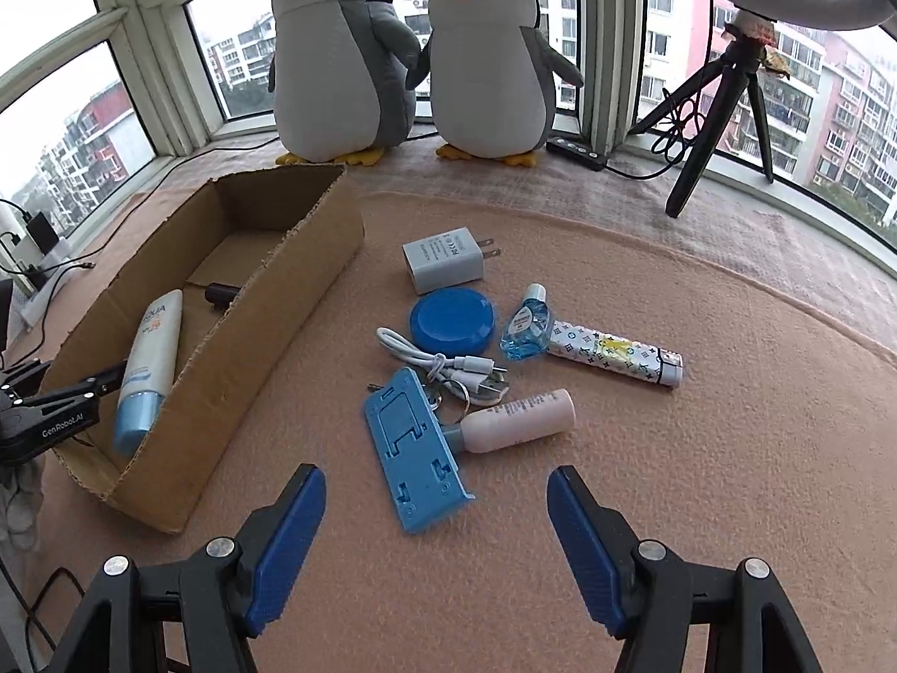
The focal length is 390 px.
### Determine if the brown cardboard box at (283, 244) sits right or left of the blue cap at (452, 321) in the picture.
left

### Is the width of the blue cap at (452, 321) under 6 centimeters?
yes

